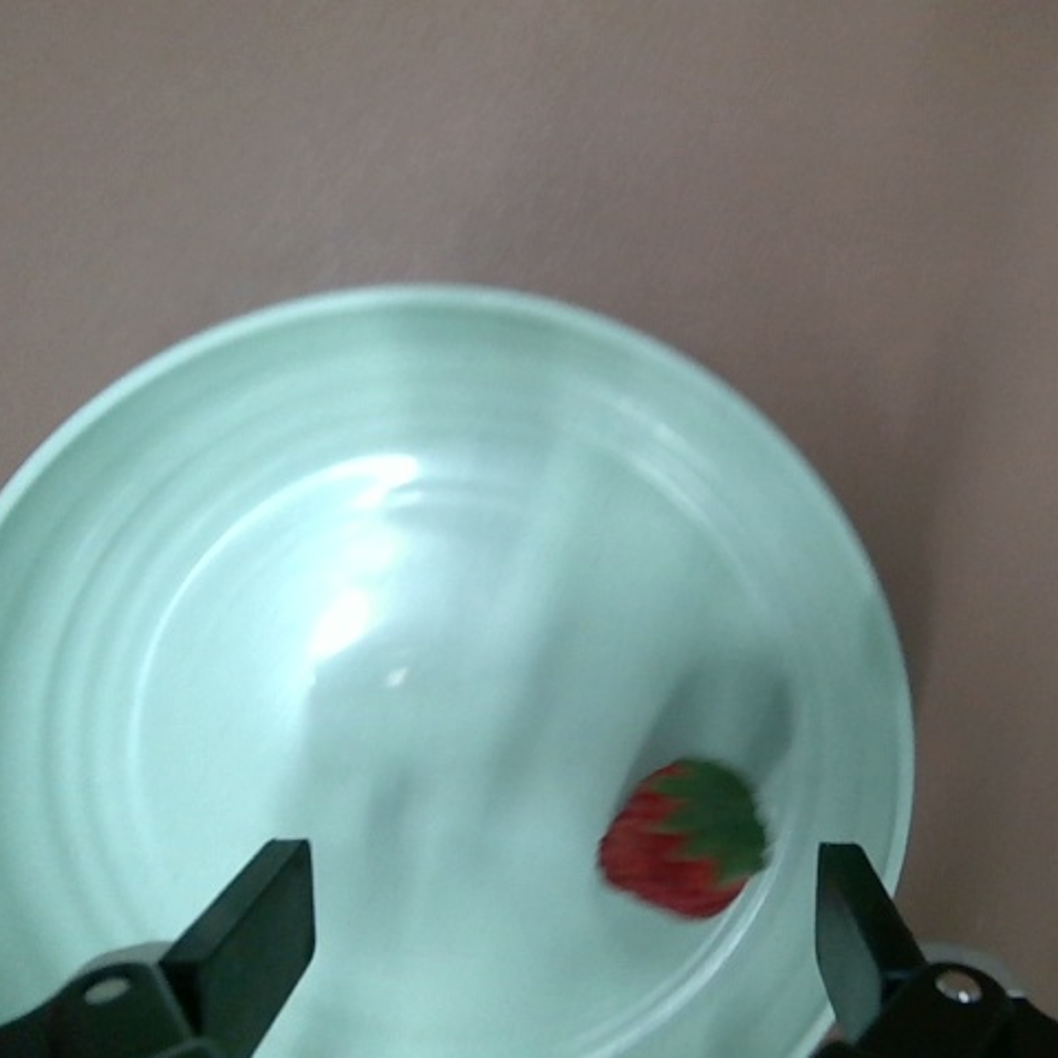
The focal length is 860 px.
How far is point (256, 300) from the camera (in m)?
0.182
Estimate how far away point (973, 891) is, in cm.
20.8
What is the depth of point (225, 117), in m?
0.179
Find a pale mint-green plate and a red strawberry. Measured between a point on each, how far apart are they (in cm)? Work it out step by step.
Pale mint-green plate: at (391, 571), depth ≈ 18.5 cm
Red strawberry: at (686, 843), depth ≈ 18.2 cm
Gap in the image plane ≈ 8.6 cm
Depth gap = 18.5 - 18.2 = 0.3 cm
Total distance = √(gap in the image plane² + depth gap²) = √(8.6² + 0.3²) = 8.6 cm
